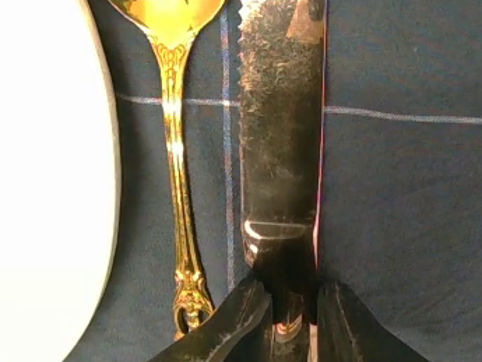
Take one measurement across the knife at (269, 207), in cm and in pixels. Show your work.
Actual span ≈ 1.9 cm
Endpoints: (242, 207), (317, 208)
Apparent span = √((317 − 242)² + (208 − 207)²) = 75 px
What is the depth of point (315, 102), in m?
0.123
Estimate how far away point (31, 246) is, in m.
0.145
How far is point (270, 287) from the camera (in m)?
0.143
